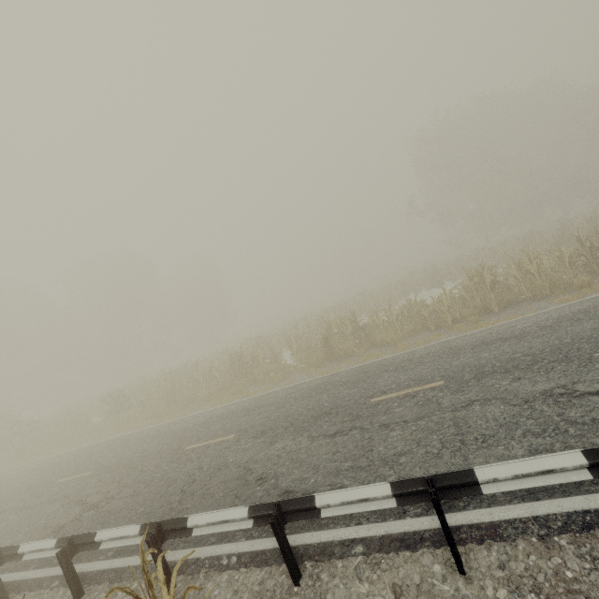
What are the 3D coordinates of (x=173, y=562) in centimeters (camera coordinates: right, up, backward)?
(-203, -423, -482)

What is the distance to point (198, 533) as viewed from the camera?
4.43 metres

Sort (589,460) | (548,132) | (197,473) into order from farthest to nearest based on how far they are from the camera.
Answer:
1. (548,132)
2. (197,473)
3. (589,460)

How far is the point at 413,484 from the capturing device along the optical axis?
3506 millimetres

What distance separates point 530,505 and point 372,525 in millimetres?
1906

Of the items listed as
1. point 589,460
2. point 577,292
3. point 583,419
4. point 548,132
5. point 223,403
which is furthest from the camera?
point 548,132

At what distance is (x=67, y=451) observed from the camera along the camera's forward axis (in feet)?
50.8

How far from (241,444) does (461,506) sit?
5.57 metres

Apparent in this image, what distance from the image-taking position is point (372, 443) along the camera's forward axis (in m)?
5.73

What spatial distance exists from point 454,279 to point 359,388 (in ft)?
63.1

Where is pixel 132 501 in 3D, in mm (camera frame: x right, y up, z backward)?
(-4005, -4835, -7180)

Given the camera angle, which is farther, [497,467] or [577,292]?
[577,292]

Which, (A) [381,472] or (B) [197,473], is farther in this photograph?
(B) [197,473]

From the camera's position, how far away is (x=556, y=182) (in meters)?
34.6

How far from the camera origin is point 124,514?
6.73 meters

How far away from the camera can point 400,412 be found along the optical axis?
642 centimetres

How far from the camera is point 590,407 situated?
4512 mm

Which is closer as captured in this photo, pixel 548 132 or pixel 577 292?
pixel 577 292

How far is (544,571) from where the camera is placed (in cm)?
294

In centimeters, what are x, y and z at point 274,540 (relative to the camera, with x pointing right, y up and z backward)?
(-37, -356, -443)
